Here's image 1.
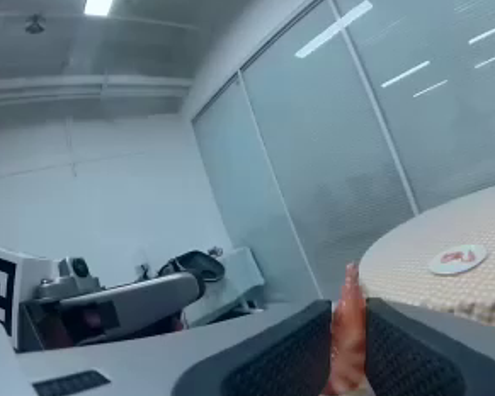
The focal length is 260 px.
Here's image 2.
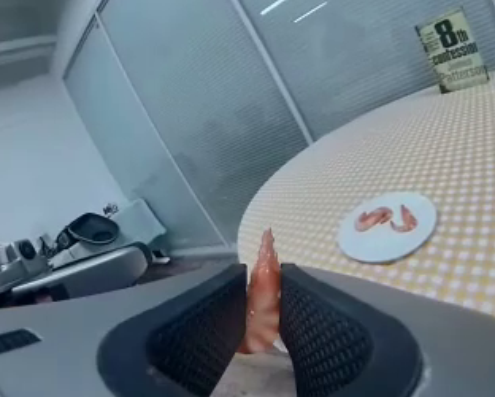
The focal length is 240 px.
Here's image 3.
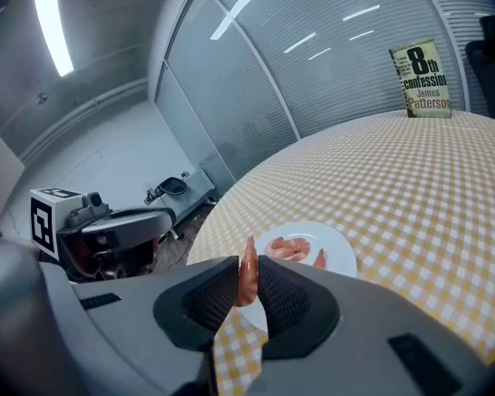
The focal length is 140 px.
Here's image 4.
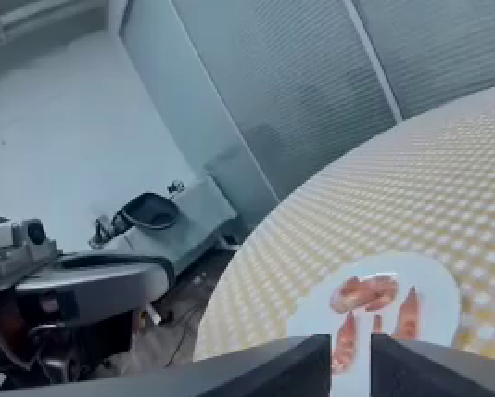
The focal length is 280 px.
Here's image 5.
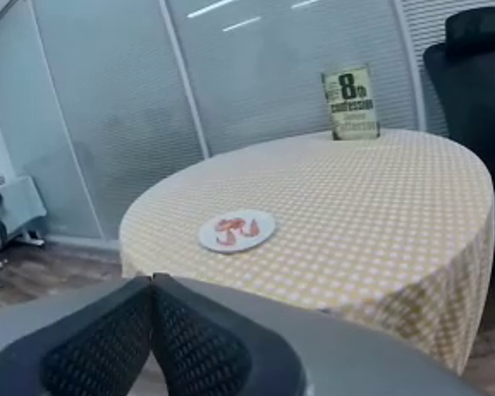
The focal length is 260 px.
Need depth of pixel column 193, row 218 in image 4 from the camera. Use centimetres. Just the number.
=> 244
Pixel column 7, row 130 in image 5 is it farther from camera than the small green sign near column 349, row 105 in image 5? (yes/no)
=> Yes.
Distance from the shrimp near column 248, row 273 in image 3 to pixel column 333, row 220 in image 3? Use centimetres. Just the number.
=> 16
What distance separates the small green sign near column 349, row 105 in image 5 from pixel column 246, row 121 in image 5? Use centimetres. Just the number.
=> 56
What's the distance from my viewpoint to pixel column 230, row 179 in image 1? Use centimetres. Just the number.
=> 277
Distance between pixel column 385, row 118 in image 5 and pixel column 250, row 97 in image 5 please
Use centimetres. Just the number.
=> 66
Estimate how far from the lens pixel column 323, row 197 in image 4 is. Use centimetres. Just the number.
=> 54
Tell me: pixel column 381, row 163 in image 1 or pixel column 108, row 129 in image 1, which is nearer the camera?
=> pixel column 381, row 163 in image 1
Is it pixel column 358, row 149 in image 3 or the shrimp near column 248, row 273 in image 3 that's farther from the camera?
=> pixel column 358, row 149 in image 3
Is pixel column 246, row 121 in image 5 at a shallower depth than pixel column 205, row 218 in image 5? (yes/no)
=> No.
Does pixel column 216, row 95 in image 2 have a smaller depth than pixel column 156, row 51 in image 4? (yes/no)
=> Yes.
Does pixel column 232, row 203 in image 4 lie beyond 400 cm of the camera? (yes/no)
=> No.
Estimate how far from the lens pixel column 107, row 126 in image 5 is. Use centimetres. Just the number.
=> 149
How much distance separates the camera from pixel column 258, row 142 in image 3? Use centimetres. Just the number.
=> 118
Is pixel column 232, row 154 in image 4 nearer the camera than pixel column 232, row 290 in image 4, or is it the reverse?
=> pixel column 232, row 290 in image 4
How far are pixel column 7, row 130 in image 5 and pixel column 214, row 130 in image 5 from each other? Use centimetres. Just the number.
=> 212
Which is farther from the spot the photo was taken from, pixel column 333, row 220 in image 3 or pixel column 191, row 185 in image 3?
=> pixel column 191, row 185 in image 3
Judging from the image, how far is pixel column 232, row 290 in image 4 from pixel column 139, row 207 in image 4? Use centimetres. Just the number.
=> 203
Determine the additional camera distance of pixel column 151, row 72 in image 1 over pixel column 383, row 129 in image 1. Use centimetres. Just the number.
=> 168
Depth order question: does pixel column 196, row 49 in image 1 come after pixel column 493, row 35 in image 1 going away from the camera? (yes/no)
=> Yes.
